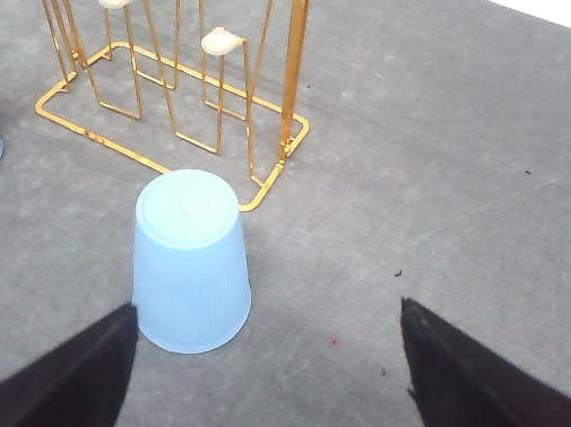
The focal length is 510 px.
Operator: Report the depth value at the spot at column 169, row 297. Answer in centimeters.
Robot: 30 centimeters
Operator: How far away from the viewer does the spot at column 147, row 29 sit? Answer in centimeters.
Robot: 55 centimeters
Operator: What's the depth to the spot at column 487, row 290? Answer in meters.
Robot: 0.40 meters
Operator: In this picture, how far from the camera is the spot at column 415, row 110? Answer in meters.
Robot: 0.52 meters
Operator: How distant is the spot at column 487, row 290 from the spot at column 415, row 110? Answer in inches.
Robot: 8 inches
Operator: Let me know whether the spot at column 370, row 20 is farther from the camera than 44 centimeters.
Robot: yes
